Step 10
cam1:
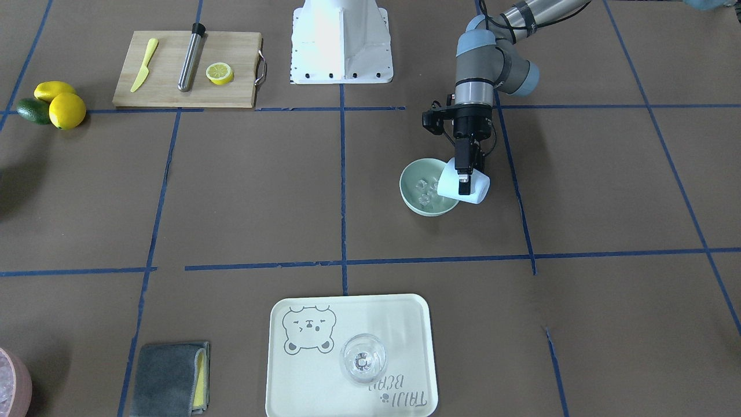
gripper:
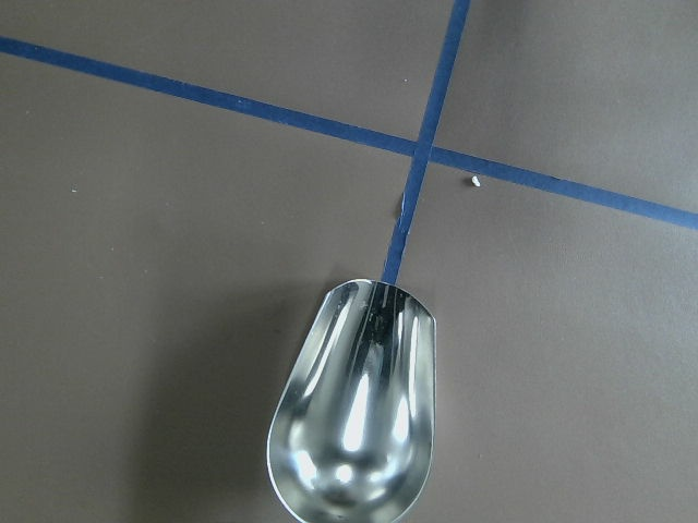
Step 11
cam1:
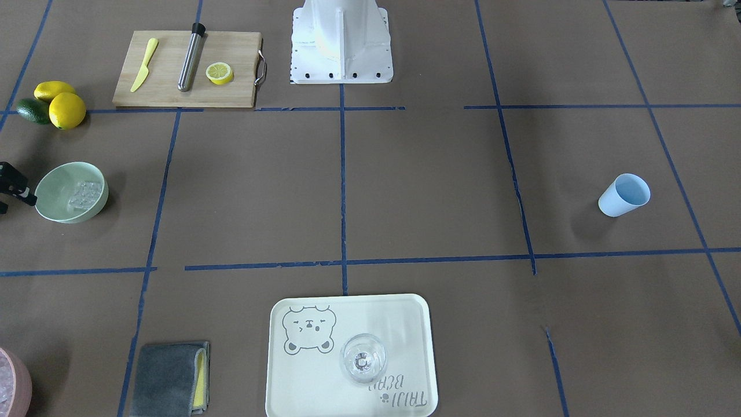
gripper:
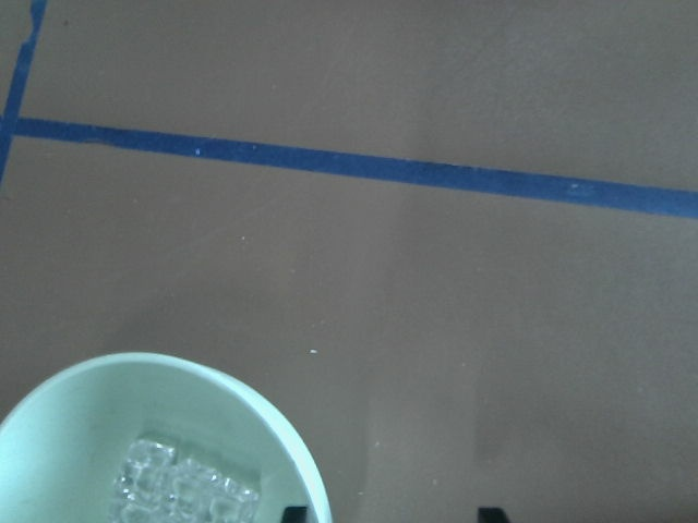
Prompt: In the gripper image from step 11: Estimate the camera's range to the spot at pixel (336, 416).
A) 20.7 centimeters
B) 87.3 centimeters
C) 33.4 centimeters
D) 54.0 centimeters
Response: A)

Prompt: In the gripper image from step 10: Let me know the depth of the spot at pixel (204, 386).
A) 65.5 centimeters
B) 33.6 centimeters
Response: B)

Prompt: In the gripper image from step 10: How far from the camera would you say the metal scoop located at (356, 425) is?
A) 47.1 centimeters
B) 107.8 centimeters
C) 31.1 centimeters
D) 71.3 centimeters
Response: C)

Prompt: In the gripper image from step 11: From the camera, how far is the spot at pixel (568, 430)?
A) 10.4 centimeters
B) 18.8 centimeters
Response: B)

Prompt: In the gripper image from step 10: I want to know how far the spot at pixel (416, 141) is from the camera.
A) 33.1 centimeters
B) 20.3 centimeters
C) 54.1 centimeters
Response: A)

